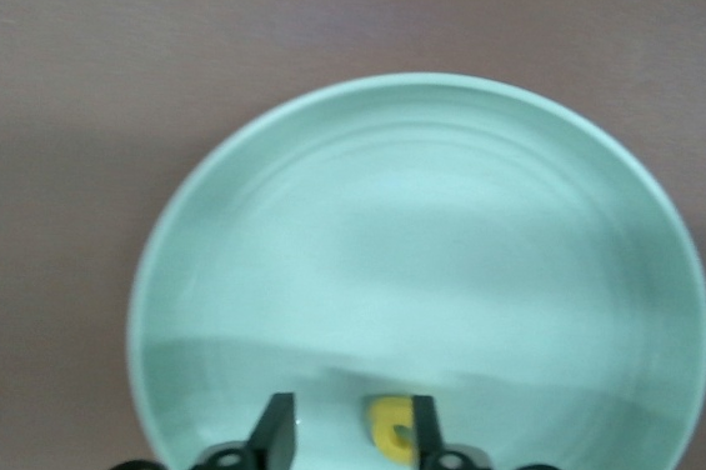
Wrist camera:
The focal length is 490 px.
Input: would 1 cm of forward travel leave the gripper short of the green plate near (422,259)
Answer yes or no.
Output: Yes
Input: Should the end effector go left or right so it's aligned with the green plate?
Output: Right
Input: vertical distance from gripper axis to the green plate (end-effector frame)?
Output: Up: 5.4 cm
